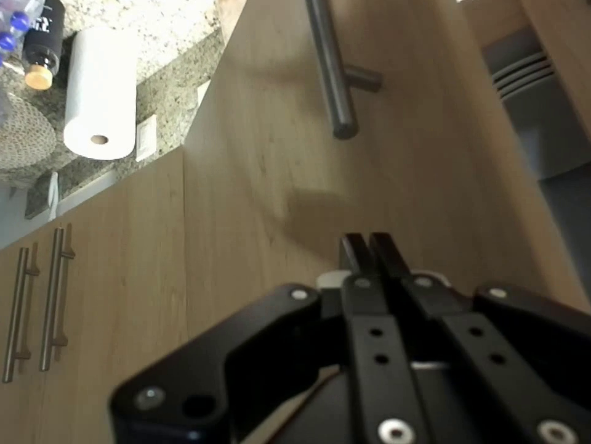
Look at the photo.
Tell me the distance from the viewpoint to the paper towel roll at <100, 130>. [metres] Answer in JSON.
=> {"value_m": 0.995}
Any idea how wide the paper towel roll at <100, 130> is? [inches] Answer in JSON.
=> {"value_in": 5.8}
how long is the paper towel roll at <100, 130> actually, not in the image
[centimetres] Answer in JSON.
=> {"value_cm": 31.5}
